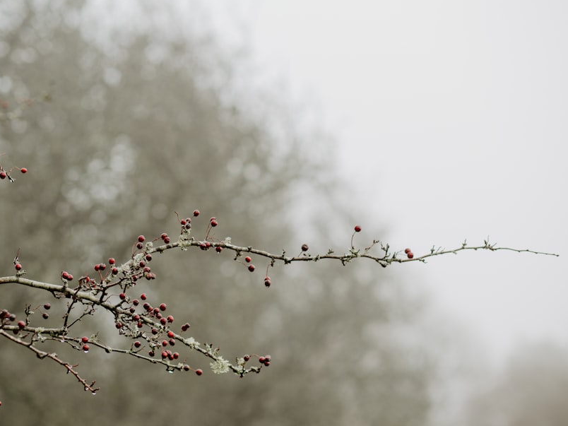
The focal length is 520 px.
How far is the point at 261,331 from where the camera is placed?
1417 cm

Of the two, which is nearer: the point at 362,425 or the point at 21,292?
the point at 21,292

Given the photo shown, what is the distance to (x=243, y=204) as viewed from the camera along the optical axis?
1229cm

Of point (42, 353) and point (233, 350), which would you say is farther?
point (233, 350)

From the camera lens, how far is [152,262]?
10729mm

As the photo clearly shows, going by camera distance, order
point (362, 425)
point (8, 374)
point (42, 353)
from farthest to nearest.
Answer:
1. point (362, 425)
2. point (8, 374)
3. point (42, 353)

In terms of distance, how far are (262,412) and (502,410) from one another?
24578mm

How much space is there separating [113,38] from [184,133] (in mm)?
2648

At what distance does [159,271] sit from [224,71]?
17.9ft

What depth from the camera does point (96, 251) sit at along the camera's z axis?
10083 millimetres

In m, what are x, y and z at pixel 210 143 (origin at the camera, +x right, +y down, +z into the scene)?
(-1.72, -1.62, 12.10)

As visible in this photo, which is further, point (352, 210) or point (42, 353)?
point (352, 210)

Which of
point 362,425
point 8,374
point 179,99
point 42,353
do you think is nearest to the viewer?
point 42,353

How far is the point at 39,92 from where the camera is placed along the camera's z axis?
9131 millimetres

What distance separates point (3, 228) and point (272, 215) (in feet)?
21.3

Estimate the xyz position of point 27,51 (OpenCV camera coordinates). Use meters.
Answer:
(-5.00, -3.16, 9.88)

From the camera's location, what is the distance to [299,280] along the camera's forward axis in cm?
1552

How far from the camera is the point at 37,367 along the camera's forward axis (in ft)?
31.2

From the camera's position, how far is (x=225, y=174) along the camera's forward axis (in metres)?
12.1

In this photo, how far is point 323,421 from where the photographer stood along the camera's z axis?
534 inches

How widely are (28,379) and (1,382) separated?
1176mm

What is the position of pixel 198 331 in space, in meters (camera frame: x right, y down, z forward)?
(-1.88, 2.61, 11.36)

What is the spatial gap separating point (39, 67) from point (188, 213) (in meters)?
4.09
